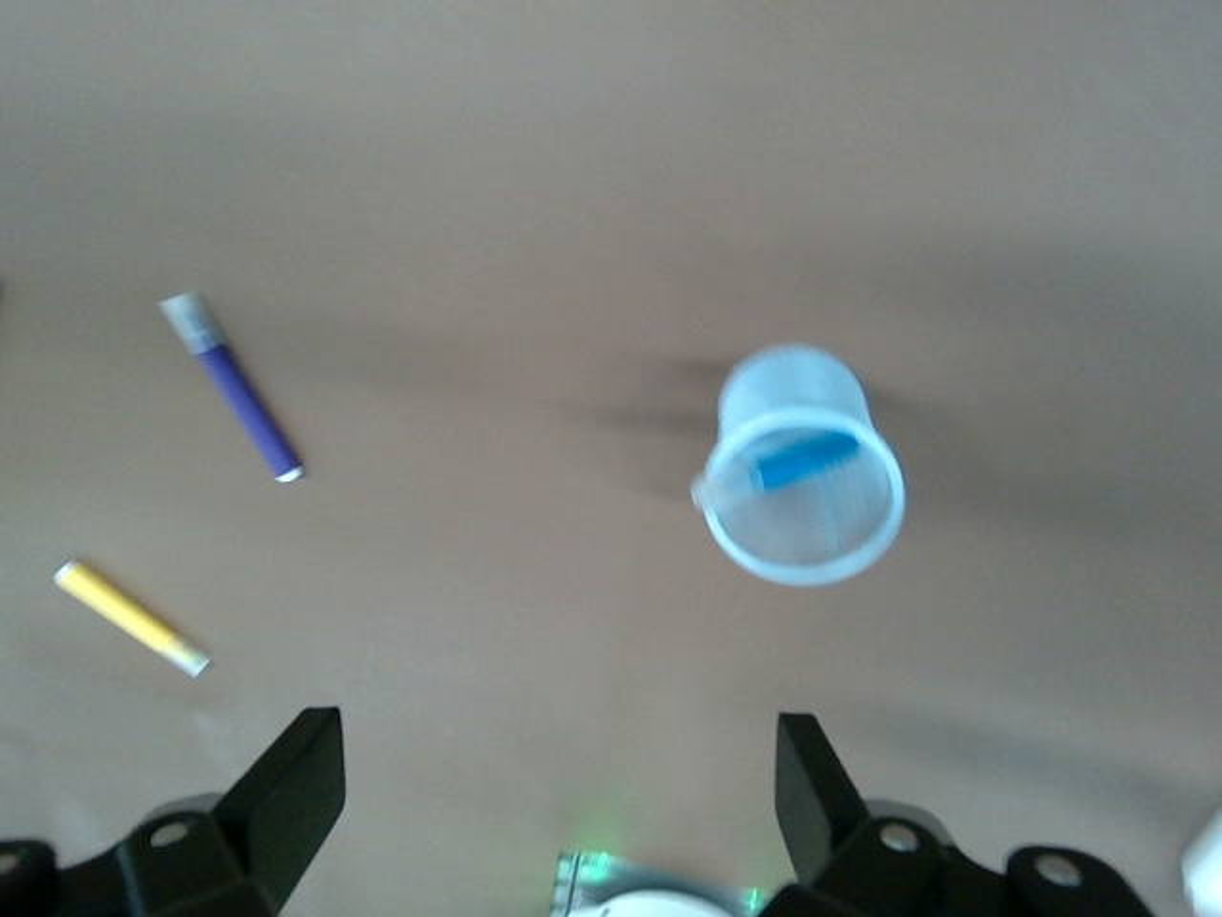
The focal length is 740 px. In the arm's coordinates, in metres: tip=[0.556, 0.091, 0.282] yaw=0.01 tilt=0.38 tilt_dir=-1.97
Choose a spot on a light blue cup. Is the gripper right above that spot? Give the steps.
Light blue cup: at (770, 482)
Going straight down, the gripper lands at: (669, 343)
Gap right in the image ≈ 0.056 m
Gap up in the image ≈ -0.043 m
Image right, in the arm's axes = (cos(yaw), sin(yaw)) = (cos(0.01), sin(0.01)) = (1.000, 0.010)
Image up, in the arm's axes = (-sin(yaw), cos(yaw)) = (-0.010, 1.000)
Move = gap right * image right + gap up * image up = 0.056 * (1.000, 0.010) + (-0.043) * (-0.010, 1.000) = (0.056, -0.042) m
Goal = tip + move = (0.556, 0.091) + (0.056, -0.042) = (0.612, 0.049) m
Length of the move = sqrt(0.056^2 + (-0.042)^2) = 0.070 m
Lined up (within 0.02 m)? 0.070 >= 0.02, so no
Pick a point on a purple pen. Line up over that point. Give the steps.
Purple pen: at (184, 310)
Going straight down, the gripper lands at: (669, 343)
Gap right in the image ≈ -0.298 m
Gap up in the image ≈ 0.010 m
Image right, in the arm's axes = (cos(yaw), sin(yaw)) = (cos(0.01), sin(0.01)) = (1.000, 0.010)
Image up, in the arm's axes = (-sin(yaw), cos(yaw)) = (-0.010, 1.000)
Move = gap right * image right + gap up * image up = -0.298 * (1.000, 0.010) + 0.010 * (-0.010, 1.000) = (-0.298, 0.007) m
Goal = tip + move = (0.556, 0.091) + (-0.298, 0.007) = (0.258, 0.098) m
Length of the move = sqrt((-0.298)^2 + 0.007^2) = 0.298 m
Lined up before moving (within 0.02 m)? 0.298 >= 0.02, so no
